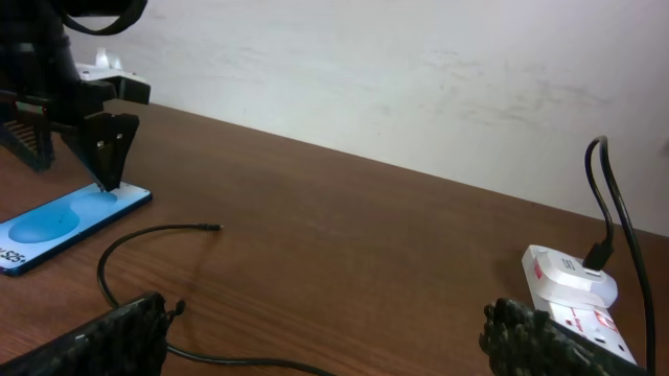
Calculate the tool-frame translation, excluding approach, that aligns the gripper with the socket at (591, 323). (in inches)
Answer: right 9.5; down 6.9
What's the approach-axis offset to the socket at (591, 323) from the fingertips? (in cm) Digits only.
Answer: 16.2
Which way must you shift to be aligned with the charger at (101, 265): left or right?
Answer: left
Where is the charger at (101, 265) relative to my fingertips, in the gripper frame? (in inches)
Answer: left 8.5; down 5.0; forward 7.2
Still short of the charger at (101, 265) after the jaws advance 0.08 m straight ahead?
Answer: yes
